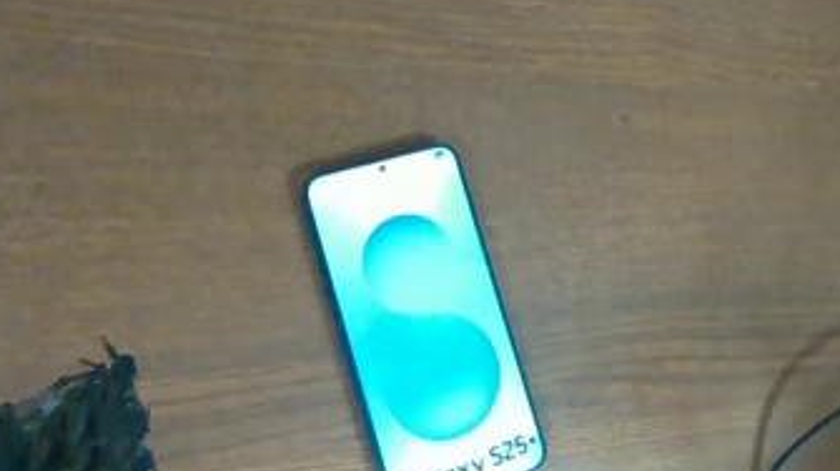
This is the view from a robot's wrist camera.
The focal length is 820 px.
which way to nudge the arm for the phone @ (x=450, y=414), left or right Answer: left
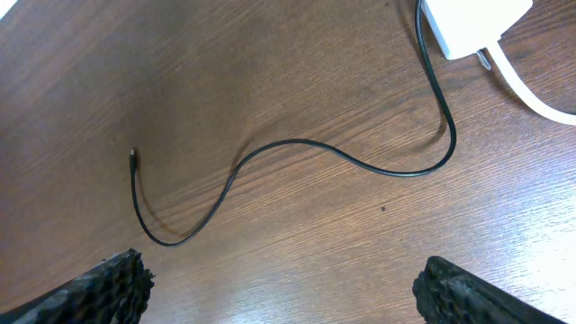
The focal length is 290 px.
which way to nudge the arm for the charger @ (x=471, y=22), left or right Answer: right
